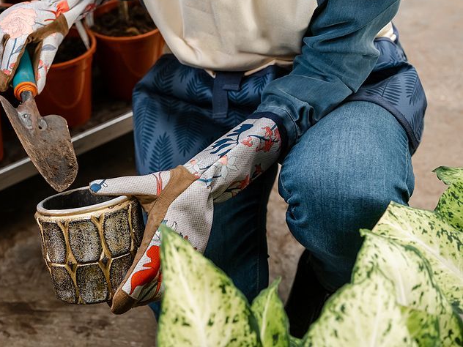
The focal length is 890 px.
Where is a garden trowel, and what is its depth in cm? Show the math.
Position in the image: (40, 130)
Edge pixels: (17, 67), (65, 189)
Span in pixels = sqrt((65 - 17)^2 + (189 - 67)^2) = 131 px
Real span: about 15.2 cm
Distance = focal length * real span / span in pixels = 890 * 15.2 / 131 = 103.3 cm
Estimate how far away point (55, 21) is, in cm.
108.8
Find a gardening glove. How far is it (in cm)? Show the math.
Position in the image: (188, 200)
Edge pixels: (110, 310), (266, 118)
Span in pixels = sqrt((266 - 110)^2 + (310 - 118)^2) = 247 px
Real span: about 26.2 cm
Distance = focal length * real span / span in pixels = 890 * 26.2 / 247 = 94.4 cm
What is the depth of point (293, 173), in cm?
99.9
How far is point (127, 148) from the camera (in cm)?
164.1
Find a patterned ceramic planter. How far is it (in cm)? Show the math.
Position in the image: (88, 243)
Edge pixels: (82, 303), (94, 195)
Span in pixels = sqrt((94 - 82)^2 + (303 - 195)^2) = 109 px
Real span: about 11.5 cm
Distance = focal length * real span / span in pixels = 890 * 11.5 / 109 = 93.9 cm
